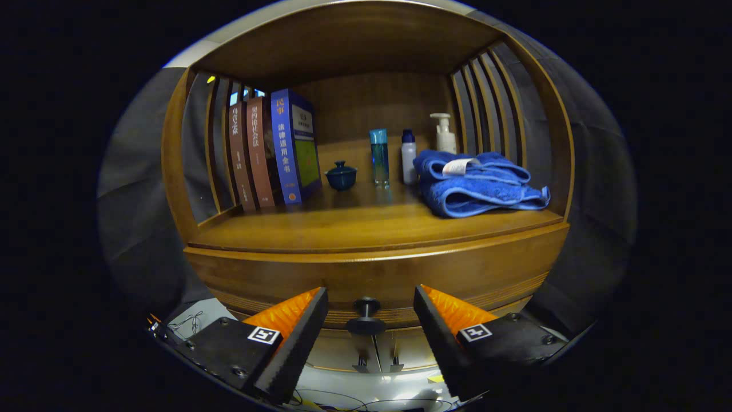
- What's the as-the-crow-flies distance from the blue cap @ (409,137) to the pump bottle @ (445,133)?
- About 91 millimeters
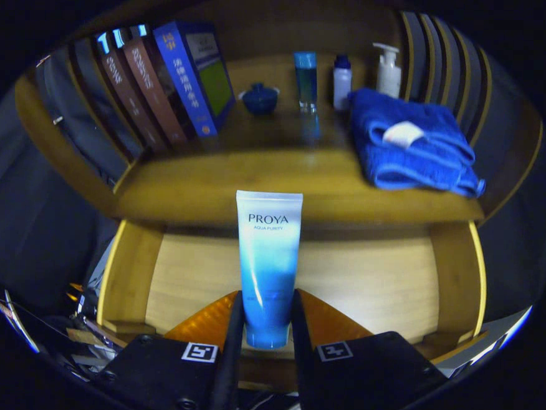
- What's the as-the-crow-flies distance from the countertop @ (240,180) to the open drawer @ (364,281)?
- About 229 millimeters
